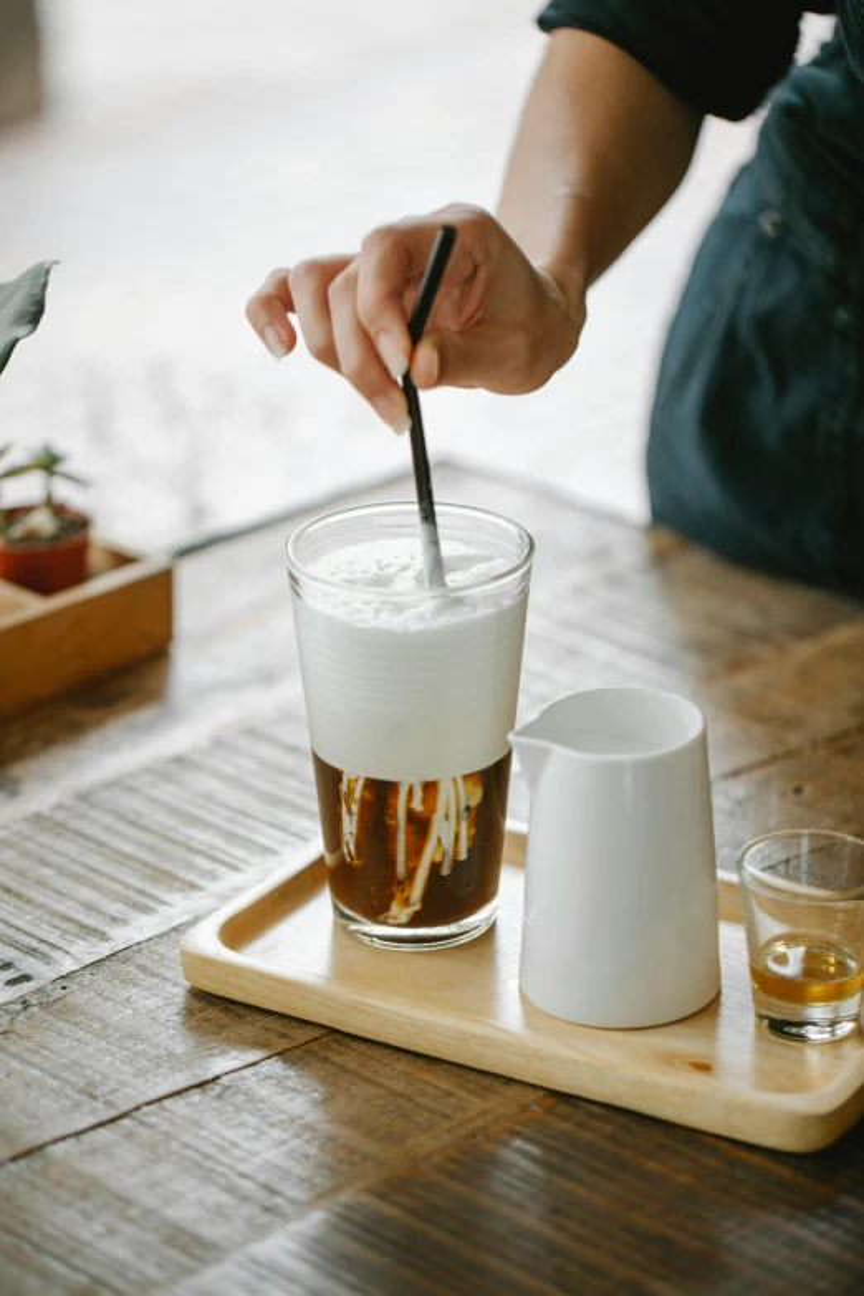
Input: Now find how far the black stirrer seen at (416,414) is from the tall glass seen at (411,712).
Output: The straight-line distance between the tall glass seen at (411,712) and the black stirrer seen at (416,414) is 99 mm.
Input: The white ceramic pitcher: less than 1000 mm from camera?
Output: yes
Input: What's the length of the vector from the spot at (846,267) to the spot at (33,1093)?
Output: The segment joining the spot at (846,267) and the spot at (33,1093) has a length of 625 mm.
